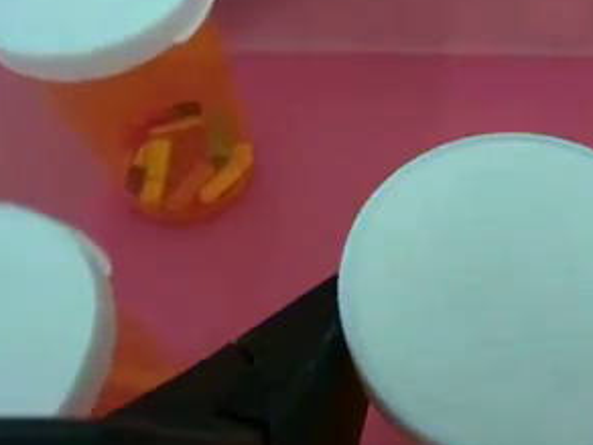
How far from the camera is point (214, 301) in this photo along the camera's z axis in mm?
175

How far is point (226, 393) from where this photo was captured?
0.221 feet

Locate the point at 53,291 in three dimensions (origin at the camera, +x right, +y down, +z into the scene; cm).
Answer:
(-3.5, 1.0, 10.7)

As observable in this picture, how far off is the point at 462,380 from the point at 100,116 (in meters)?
0.106

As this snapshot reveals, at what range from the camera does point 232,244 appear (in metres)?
0.183

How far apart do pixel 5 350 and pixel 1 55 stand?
0.065 meters

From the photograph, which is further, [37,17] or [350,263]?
[37,17]

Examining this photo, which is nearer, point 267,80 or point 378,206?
point 378,206

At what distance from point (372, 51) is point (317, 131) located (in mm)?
38

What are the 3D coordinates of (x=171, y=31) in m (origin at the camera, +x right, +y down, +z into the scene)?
(-0.025, -0.040, 0.140)

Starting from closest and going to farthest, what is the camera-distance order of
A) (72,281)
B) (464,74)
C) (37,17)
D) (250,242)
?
(72,281) < (37,17) < (250,242) < (464,74)

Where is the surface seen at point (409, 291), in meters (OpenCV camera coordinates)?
(0.015, 0.009, 0.084)

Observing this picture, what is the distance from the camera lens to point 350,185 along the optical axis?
0.611ft

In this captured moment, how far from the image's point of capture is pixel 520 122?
19.0cm

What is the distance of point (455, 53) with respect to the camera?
8.26 inches

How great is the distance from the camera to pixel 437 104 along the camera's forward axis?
198mm

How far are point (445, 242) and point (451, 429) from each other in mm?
24

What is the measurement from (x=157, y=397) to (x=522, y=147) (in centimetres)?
5.8

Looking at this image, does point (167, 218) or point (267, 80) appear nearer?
point (167, 218)

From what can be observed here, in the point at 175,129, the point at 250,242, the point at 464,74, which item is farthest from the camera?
the point at 464,74

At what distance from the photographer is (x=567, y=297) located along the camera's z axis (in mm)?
79

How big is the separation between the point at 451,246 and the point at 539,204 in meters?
0.014

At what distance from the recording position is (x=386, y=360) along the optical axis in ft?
0.262
